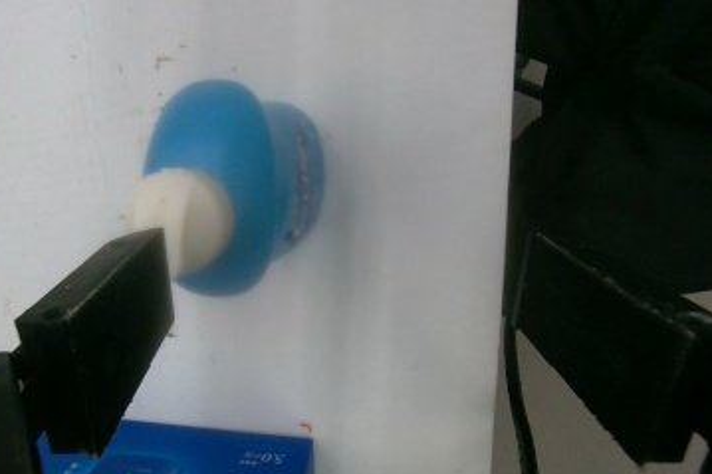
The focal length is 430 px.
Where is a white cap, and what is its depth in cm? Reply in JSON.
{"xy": [181, 203], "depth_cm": 12.7}
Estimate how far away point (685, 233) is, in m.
0.352
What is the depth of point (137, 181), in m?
0.335
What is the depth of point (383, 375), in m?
0.336
